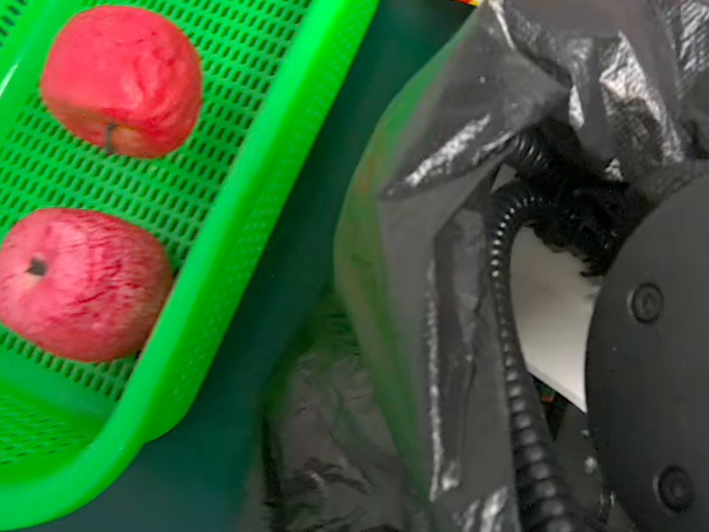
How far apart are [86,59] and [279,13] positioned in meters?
0.112

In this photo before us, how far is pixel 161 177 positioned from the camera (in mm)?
410

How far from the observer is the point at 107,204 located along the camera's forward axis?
415mm

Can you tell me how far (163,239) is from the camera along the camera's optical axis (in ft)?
1.306

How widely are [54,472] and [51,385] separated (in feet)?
0.383

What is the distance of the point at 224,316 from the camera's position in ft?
1.141

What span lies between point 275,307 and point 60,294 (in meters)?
0.099

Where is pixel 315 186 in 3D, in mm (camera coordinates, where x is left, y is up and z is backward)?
(18, 42, -391)

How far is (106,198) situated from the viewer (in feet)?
1.370

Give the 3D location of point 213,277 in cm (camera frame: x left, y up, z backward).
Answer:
(5.7, -0.6, -29.7)

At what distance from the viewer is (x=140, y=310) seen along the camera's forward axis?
1.162 ft

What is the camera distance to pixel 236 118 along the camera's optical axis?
40.6cm

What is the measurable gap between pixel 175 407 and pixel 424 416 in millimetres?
278

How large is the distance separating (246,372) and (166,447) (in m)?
0.057

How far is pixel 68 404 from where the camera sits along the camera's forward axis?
394 millimetres

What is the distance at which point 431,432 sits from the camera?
8.8cm

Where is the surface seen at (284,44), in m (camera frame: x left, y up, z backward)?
(0.035, 0.121, -0.404)
